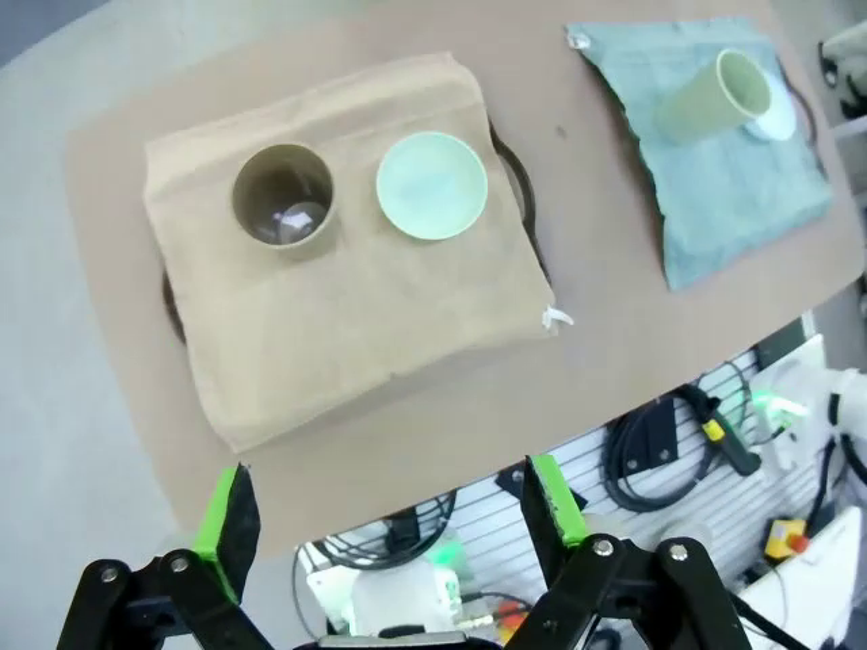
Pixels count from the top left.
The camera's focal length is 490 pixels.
<question>Seen through the back of a slide of this image, which side holds the pale green cup, right or left?
Options: right | left</question>
<answer>left</answer>
<question>Which vertical rule-of-thirds line is the pale green cup farther from: left or right?
Options: left | right</question>
<answer>left</answer>
